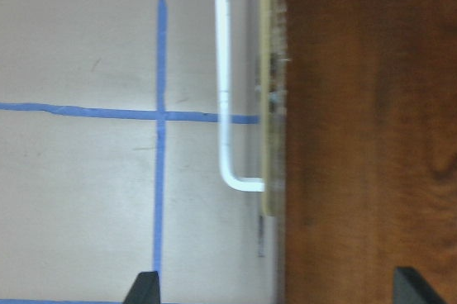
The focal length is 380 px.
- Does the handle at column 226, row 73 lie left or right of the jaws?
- Left
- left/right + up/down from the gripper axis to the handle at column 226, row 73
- 1.2 in to the left / 3.9 in up
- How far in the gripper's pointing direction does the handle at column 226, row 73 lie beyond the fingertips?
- 8.5 in
